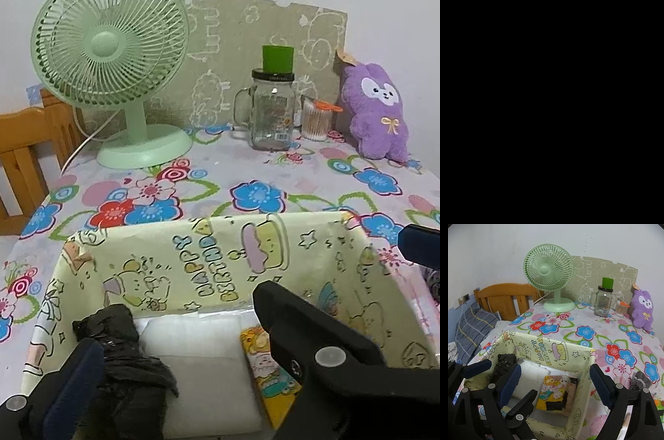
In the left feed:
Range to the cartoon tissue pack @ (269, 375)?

6.5 inches

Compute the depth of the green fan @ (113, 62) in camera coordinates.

13.0 inches

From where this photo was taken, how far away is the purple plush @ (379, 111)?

19.3 inches

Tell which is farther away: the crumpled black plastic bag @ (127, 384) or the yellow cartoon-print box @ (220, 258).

the yellow cartoon-print box

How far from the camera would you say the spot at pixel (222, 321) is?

8.1 inches

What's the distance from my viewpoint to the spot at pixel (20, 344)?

8.2 inches

